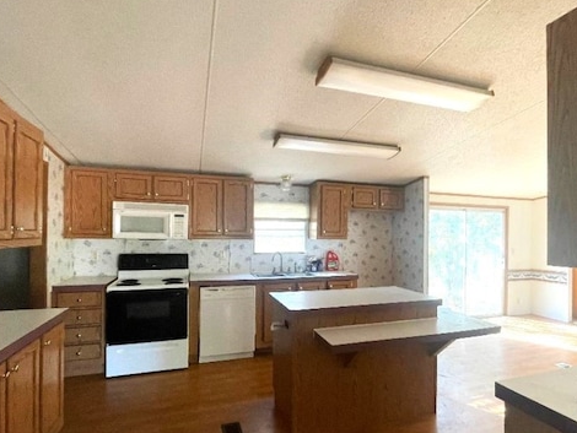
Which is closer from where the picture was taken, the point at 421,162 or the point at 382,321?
the point at 382,321

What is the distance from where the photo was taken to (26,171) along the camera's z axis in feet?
6.39

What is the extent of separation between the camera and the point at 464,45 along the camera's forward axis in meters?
1.55

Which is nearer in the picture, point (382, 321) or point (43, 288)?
point (382, 321)

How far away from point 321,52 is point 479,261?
542 cm

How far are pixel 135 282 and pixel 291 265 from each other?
208cm

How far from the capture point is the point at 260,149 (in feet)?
10.0

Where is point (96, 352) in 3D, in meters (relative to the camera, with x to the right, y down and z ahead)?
(-1.98, 1.43, 3.11)

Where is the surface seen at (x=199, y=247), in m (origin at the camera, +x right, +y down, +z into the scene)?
(-1.20, 0.44, 4.15)

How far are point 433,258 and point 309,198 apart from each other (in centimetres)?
257

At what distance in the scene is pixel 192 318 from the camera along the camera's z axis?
11.4 feet

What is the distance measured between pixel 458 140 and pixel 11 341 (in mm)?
3578

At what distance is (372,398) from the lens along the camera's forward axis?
2.17 meters

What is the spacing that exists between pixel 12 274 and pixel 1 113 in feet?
6.50

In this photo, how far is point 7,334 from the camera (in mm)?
1707

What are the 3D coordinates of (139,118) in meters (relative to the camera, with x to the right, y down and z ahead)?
(-1.10, -0.72, 2.36)

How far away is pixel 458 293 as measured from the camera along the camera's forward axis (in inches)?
209

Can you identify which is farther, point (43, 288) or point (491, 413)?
point (43, 288)

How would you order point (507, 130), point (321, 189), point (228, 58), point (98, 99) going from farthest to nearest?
point (321, 189), point (507, 130), point (98, 99), point (228, 58)

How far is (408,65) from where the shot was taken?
5.62ft

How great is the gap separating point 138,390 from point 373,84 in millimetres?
3203

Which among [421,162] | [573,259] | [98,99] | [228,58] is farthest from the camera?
[421,162]

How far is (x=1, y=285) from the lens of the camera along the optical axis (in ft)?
9.27
